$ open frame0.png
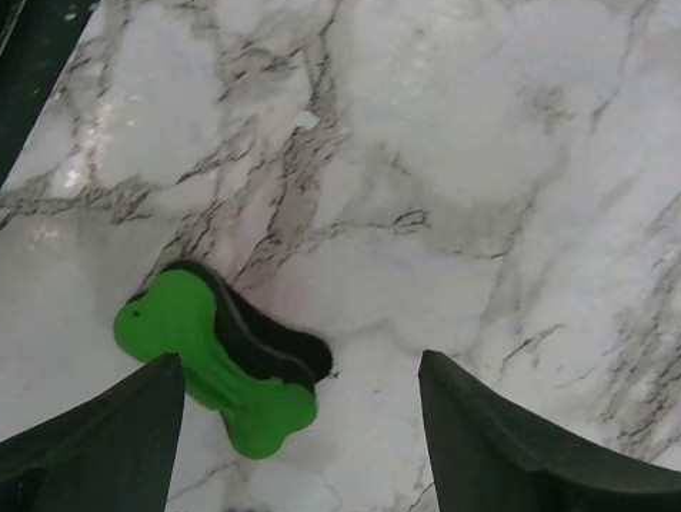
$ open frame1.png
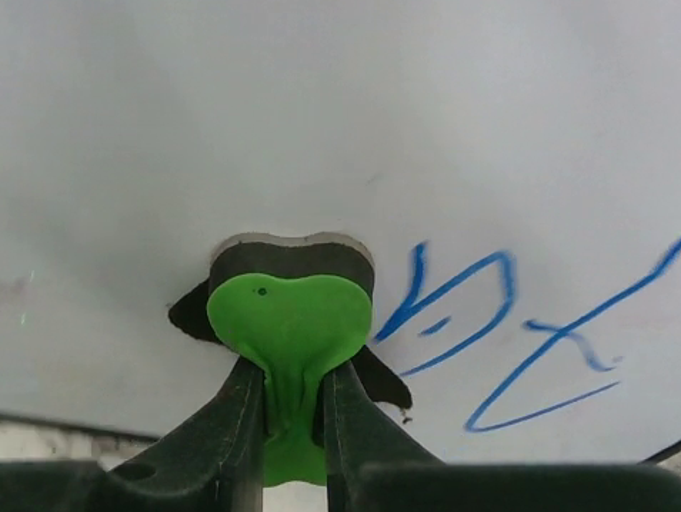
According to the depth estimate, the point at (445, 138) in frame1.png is 12 cm from the camera.
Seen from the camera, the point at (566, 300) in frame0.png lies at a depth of 22 cm.
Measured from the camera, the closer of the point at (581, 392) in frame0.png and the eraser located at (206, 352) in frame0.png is the eraser located at (206, 352) in frame0.png.
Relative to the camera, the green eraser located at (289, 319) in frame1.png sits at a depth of 12 cm.
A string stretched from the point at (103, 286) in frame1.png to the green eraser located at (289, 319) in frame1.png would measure 6 cm.
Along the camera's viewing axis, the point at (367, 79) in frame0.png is 19 cm out.
